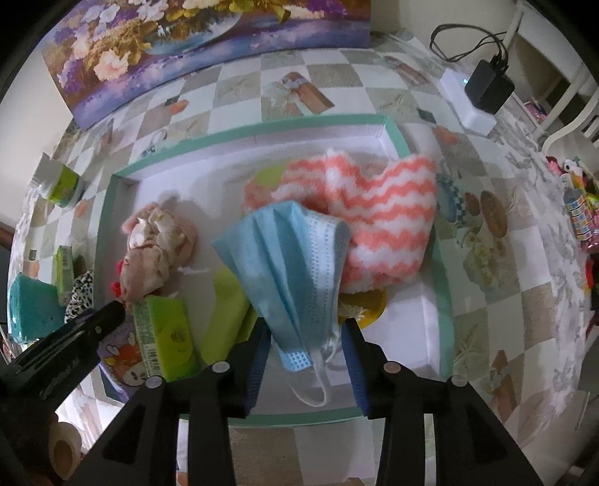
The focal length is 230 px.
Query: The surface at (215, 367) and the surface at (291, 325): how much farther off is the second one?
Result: 1.6 inches
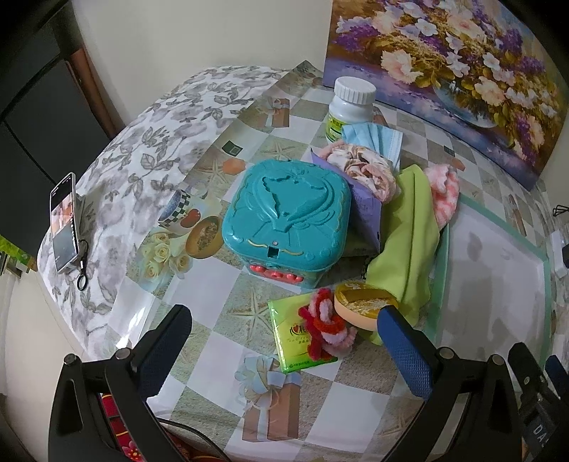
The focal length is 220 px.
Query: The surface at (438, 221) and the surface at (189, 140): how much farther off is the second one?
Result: 4.5 inches
